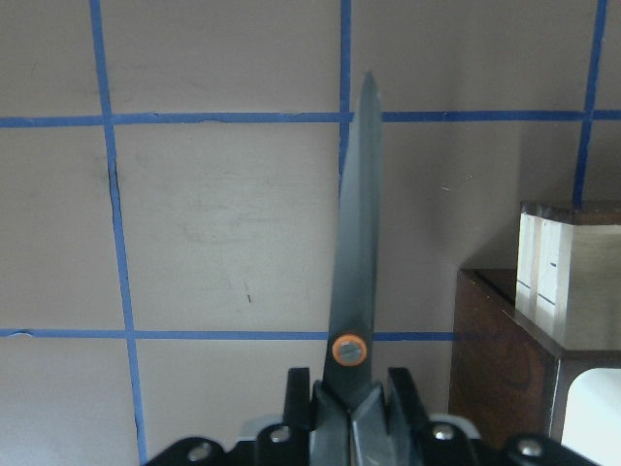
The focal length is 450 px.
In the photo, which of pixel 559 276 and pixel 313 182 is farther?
pixel 313 182

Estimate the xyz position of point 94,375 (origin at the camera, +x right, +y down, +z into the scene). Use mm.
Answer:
(-260, 169, 529)

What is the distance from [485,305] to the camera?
15.74 inches

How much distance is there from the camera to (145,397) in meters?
0.533

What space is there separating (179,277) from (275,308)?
11.0cm

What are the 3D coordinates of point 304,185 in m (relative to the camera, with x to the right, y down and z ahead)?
(-0.011, -0.048, 0.468)

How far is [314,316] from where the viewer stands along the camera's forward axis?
0.502 meters

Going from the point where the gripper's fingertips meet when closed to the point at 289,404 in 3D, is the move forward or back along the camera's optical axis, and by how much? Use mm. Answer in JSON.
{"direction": "back", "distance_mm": 29}

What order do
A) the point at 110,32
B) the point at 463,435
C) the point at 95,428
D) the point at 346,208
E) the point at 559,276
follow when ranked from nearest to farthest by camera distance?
the point at 463,435
the point at 346,208
the point at 559,276
the point at 110,32
the point at 95,428

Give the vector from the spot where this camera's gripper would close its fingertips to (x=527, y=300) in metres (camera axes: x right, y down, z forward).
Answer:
(0.155, -0.005, 0.191)

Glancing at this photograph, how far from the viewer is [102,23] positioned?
437 millimetres

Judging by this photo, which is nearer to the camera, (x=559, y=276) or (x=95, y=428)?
(x=559, y=276)

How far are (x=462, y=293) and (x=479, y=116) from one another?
18.1 cm

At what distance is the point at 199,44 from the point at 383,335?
14.22 inches

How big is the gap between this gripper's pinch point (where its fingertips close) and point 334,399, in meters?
0.019

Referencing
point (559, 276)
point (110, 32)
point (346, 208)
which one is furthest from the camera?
point (110, 32)

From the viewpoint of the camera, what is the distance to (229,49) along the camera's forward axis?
0.439 meters

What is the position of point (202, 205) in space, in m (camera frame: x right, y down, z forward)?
(-0.119, -0.028, 0.476)

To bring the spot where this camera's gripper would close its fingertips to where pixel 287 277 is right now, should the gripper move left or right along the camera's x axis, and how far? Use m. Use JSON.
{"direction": "left", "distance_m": 0.041}

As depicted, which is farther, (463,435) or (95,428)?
(95,428)

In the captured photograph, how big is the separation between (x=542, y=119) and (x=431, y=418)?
0.408 metres

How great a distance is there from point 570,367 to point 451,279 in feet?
0.683

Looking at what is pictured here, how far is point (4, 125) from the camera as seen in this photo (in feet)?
1.521

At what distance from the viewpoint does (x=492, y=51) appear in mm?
432

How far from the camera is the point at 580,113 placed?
442 millimetres

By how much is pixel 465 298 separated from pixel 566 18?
0.933ft

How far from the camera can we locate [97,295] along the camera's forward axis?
504 millimetres
